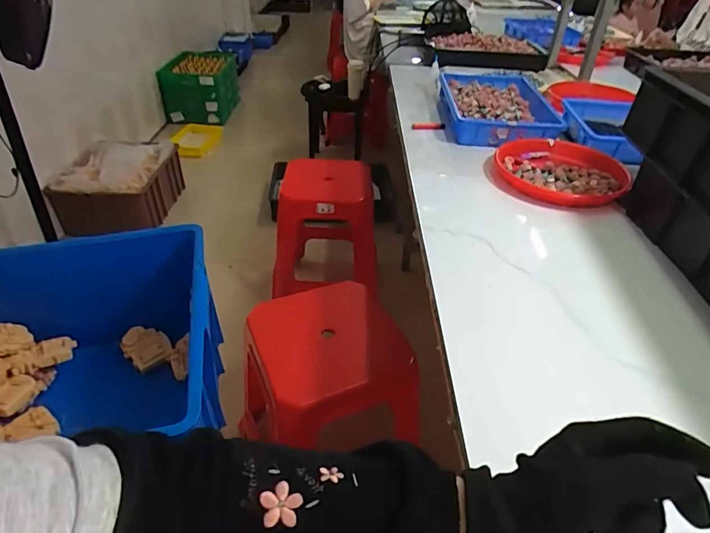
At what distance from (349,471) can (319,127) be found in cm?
271.0

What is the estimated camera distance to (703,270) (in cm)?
63.2

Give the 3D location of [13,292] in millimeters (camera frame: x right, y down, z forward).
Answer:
(-588, 45, 758)

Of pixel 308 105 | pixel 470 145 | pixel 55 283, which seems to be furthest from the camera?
pixel 308 105

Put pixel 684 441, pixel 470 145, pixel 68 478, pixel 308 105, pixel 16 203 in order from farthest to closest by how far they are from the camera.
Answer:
1. pixel 308 105
2. pixel 16 203
3. pixel 470 145
4. pixel 684 441
5. pixel 68 478

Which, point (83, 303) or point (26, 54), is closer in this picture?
point (83, 303)

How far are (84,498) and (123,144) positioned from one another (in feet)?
7.957

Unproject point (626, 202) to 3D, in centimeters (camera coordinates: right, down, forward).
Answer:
(49.8, -11.7, 80.9)

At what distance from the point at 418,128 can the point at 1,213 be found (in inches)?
57.91

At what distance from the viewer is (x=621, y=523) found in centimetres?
24.9

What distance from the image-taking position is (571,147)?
38.29 inches

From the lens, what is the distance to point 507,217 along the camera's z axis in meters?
0.786

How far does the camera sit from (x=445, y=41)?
5.397ft

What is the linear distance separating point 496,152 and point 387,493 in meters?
0.847

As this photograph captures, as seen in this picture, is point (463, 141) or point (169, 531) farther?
point (463, 141)

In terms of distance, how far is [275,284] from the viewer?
6.691ft

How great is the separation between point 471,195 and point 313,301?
0.413m

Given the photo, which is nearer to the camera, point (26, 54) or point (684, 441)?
point (684, 441)

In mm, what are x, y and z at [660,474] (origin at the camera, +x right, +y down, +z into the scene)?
(160, 109, 231)

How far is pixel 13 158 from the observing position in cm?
141.8

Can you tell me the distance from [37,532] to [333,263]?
5.798 feet

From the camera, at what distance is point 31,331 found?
2.594 feet

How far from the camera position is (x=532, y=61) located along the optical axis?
161.4 cm
